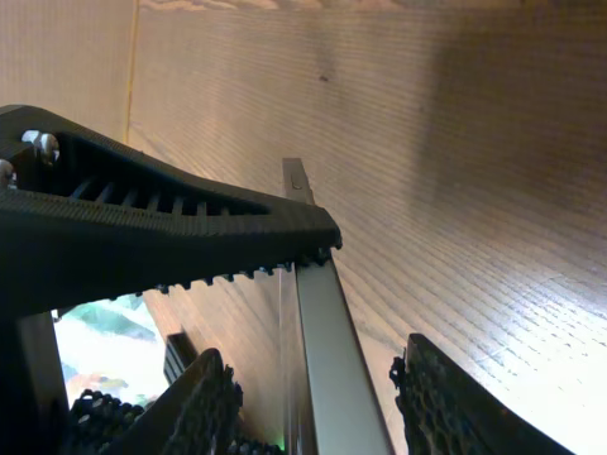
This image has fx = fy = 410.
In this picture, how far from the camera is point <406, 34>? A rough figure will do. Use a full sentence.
Point <406, 34> is at a depth of 23 cm.

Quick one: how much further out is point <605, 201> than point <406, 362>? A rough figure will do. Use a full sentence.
The extra depth of point <605, 201> over point <406, 362> is 6 cm.

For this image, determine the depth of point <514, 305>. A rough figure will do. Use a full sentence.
In camera coordinates, point <514, 305> has a depth of 18 cm.

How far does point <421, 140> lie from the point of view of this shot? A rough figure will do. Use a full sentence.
The distance between the lens and point <421, 140> is 22 cm.

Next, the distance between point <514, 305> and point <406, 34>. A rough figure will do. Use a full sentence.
The estimated distance from point <406, 34> to point <514, 305> is 15 cm.

